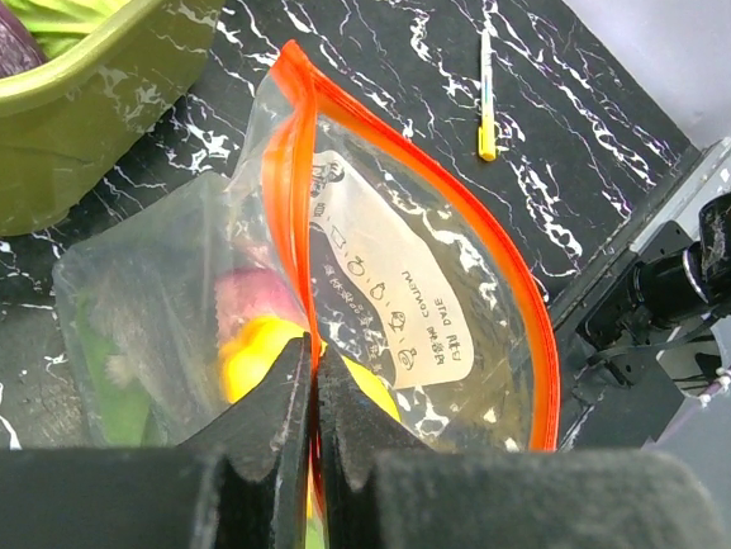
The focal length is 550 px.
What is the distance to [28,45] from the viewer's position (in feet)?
0.865

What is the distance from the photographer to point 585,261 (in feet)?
1.748

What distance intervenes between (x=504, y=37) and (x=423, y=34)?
0.106 metres

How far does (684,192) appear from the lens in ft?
2.078

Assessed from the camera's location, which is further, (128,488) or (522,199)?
(522,199)

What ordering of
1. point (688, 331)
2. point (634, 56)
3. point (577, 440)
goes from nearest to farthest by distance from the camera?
point (577, 440), point (688, 331), point (634, 56)

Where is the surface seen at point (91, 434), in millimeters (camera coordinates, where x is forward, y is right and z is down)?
(310, -162, 95)

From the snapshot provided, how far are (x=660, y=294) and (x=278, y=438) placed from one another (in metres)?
0.492

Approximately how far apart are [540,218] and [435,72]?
17.4 cm

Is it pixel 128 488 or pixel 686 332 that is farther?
pixel 686 332

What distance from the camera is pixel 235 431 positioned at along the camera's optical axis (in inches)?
3.33

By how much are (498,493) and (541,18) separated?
0.714m

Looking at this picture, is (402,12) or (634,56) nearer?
(402,12)

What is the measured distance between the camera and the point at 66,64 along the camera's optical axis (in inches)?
8.13

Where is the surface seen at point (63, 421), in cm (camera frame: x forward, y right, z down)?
(30.6, -17.7, 8.7)

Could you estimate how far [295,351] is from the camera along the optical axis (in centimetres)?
13.1

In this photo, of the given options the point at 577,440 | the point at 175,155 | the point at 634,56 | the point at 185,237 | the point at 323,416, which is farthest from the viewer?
the point at 634,56

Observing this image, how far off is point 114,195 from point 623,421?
0.445 m

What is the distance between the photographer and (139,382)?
0.331 metres

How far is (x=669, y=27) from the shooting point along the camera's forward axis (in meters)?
0.667

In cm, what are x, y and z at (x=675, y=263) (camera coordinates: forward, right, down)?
(48.2, 26.1, -0.9)

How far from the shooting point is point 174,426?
0.330 metres

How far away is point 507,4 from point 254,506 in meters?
0.692
